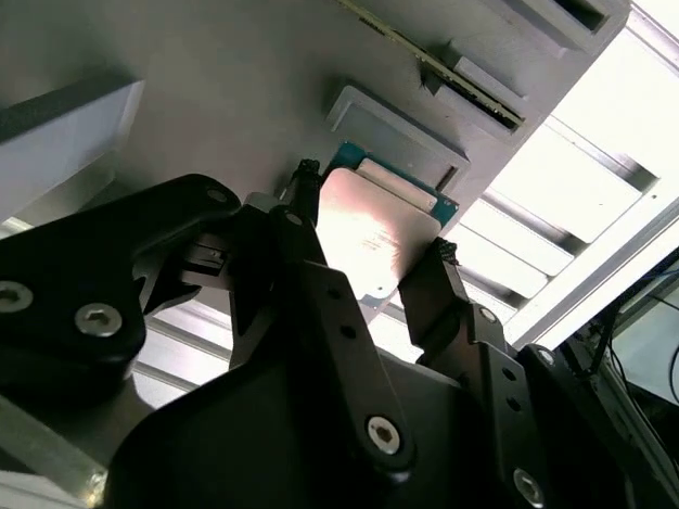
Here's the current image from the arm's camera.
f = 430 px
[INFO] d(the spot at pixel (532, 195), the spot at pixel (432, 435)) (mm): 150
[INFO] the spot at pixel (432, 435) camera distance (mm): 74
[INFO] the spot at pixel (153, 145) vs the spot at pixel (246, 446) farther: spot at pixel (153, 145)
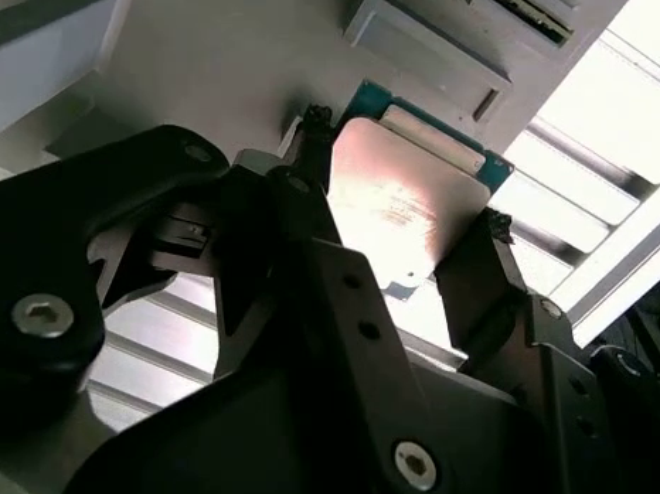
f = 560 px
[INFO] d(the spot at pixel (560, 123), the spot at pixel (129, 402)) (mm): 263
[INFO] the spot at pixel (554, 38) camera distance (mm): 163
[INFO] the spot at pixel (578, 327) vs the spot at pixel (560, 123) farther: spot at pixel (578, 327)
